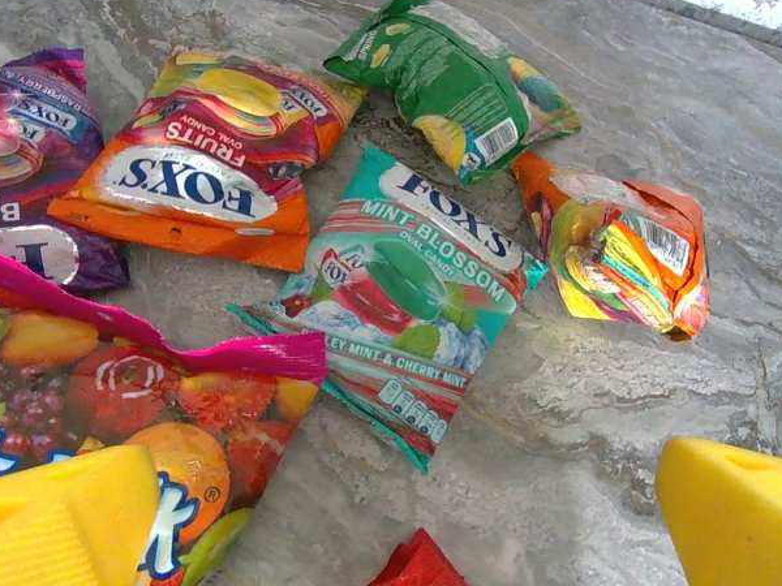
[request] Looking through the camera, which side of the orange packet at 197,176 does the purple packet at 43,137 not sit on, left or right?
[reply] Right.
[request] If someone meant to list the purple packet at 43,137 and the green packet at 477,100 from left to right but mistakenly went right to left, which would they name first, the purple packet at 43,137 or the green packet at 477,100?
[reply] The green packet.
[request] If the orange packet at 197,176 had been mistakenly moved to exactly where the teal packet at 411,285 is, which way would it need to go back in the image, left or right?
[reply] Left.
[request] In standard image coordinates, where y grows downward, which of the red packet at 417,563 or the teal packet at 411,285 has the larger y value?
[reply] The red packet.
